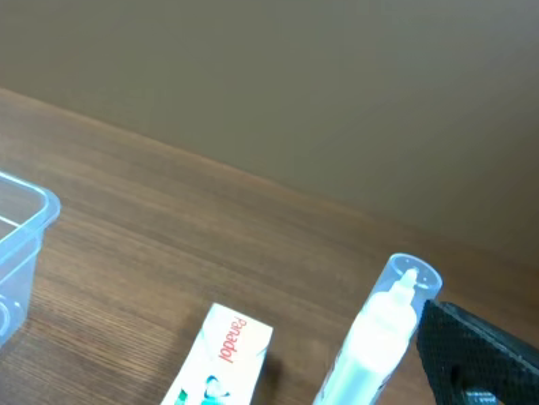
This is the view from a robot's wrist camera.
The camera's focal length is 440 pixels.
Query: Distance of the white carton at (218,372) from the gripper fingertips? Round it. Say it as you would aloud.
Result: Twenty-two centimetres.
